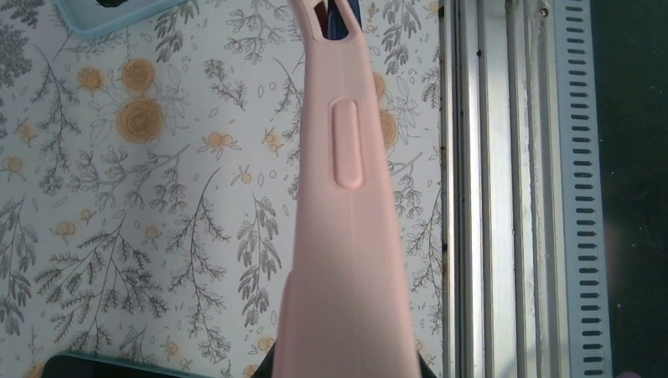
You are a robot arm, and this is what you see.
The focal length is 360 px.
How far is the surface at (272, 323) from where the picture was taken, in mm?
About 300 millimeters.
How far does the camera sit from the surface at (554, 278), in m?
About 0.32 meters.
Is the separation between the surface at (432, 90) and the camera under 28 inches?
Yes.
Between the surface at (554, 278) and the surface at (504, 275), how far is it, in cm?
About 5 centimeters.
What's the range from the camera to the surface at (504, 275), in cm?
About 32 centimeters.
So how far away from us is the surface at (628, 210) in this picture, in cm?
About 33 centimeters.
